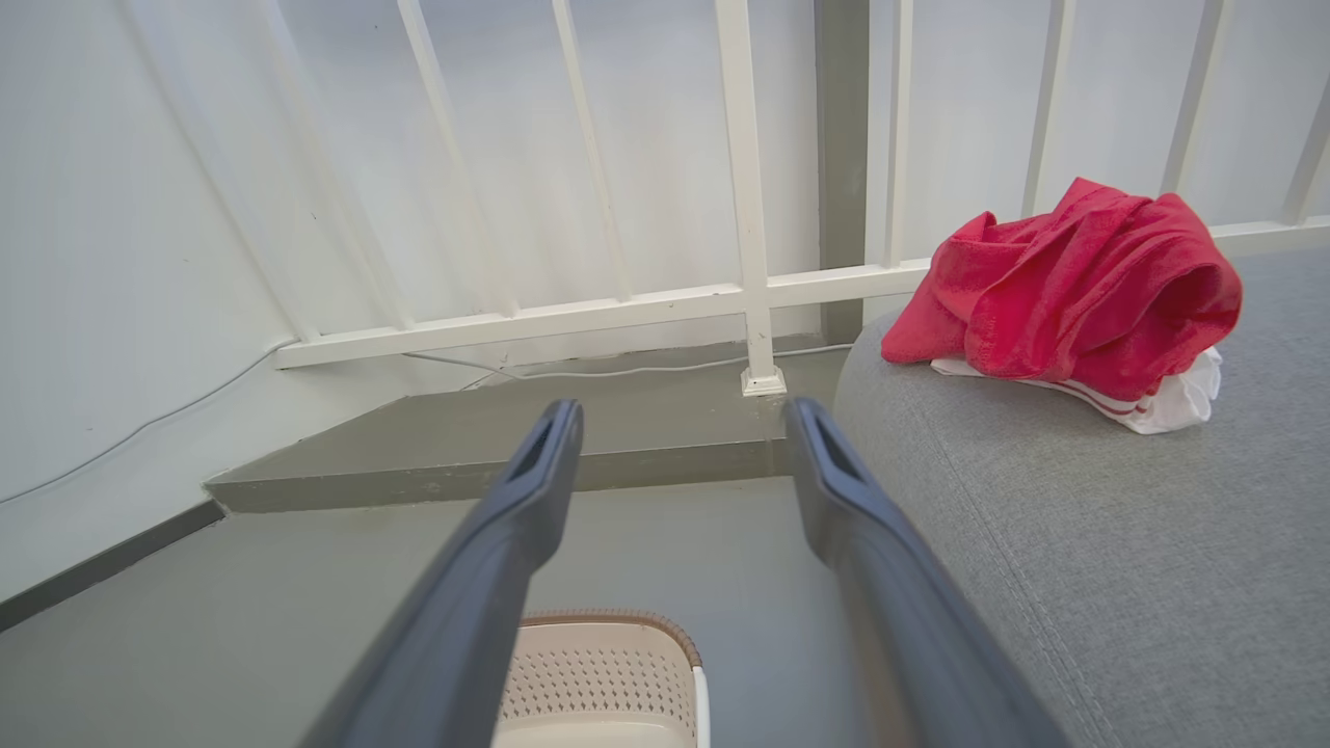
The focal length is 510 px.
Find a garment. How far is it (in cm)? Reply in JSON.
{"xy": [1069, 285], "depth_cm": 26.7}
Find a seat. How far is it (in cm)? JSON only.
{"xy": [1122, 552], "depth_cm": 22.9}
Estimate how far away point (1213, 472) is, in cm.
24.0
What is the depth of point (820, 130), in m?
0.86
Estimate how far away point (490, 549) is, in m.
0.07
